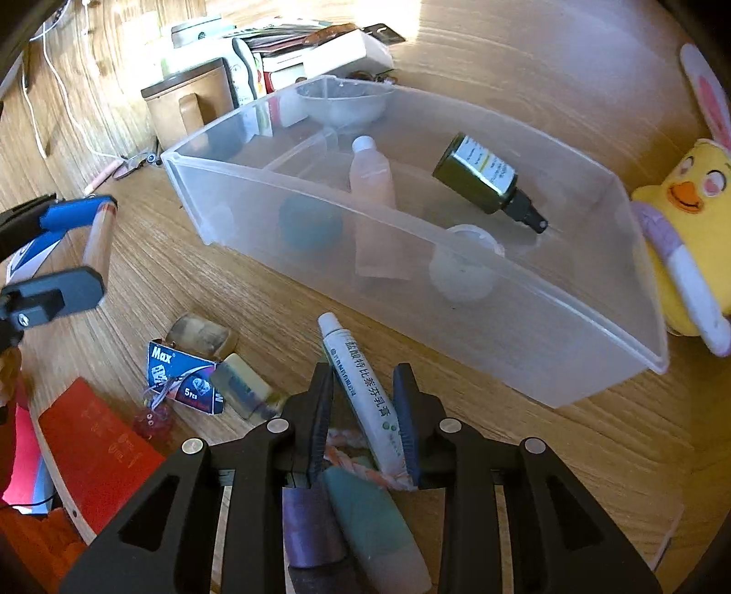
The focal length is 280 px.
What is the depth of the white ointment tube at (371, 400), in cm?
11.1
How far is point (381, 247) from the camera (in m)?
0.095
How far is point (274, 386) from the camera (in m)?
0.128
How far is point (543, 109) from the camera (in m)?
0.190
